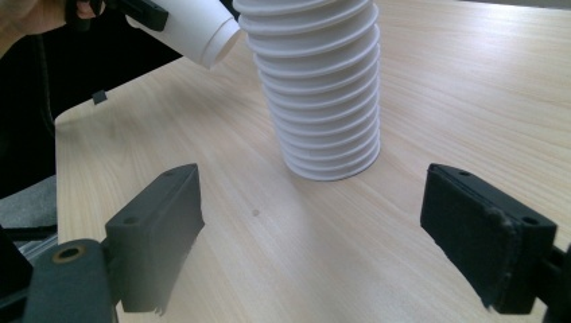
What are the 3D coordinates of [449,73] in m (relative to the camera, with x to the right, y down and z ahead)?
(0.175, -0.094, 0.308)

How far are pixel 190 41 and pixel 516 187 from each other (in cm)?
30.2

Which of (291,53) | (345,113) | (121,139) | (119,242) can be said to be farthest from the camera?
(121,139)

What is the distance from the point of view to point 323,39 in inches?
6.42

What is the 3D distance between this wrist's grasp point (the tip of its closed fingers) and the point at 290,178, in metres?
0.137

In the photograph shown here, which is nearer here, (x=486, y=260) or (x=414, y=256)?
(x=486, y=260)

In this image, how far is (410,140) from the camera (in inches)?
9.84

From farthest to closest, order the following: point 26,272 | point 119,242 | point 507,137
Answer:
point 26,272, point 507,137, point 119,242

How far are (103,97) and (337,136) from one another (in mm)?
436

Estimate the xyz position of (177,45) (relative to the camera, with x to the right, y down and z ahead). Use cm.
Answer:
(-11.0, -12.1, 30.0)

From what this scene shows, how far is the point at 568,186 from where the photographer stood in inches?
7.40

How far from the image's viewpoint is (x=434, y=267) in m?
0.171

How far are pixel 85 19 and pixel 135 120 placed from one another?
4.92 inches

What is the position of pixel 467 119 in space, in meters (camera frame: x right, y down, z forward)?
(0.160, -0.038, 0.252)

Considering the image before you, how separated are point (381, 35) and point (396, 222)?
30.8 cm

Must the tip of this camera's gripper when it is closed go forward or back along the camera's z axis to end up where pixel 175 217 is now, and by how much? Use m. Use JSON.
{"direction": "back", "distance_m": 0.038}

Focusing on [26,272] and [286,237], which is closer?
[286,237]

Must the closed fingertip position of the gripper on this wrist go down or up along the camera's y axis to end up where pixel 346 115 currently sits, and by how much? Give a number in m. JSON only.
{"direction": "up", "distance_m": 0.040}

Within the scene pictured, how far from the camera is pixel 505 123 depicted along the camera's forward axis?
0.785 feet

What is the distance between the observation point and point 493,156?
0.218 meters

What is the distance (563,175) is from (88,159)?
44.6 centimetres

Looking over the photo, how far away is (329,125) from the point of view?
0.658ft

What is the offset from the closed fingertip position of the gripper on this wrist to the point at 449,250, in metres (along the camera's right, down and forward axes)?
(0.040, 0.018, -0.026)

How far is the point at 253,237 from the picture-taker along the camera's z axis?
0.702 feet

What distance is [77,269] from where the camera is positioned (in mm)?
54

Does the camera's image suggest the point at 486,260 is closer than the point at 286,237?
Yes

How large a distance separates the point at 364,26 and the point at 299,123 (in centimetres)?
7.1
